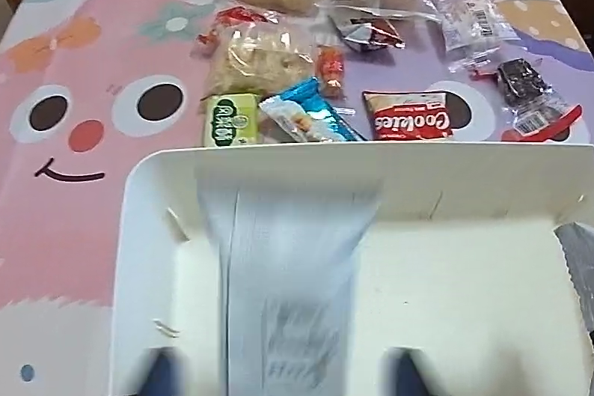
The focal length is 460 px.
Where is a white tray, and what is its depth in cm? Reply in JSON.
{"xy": [491, 178], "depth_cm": 27.0}
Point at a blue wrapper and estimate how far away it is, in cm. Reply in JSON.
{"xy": [307, 114], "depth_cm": 32.8}
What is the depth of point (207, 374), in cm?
28.2
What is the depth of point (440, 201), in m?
0.29
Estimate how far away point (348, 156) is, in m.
0.25
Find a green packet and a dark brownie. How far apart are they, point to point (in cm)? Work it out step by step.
Green packet: at (233, 118), depth ~ 34.1 cm
Dark brownie: at (524, 81), depth ~ 35.6 cm
Gap in the image plane ~ 26.3 cm
Depth gap = 35.6 - 34.1 = 1.5 cm
Total distance = sqrt(gap in the image plane**2 + depth gap**2) = sqrt(26.3**2 + 1.5**2) = 26.3 cm
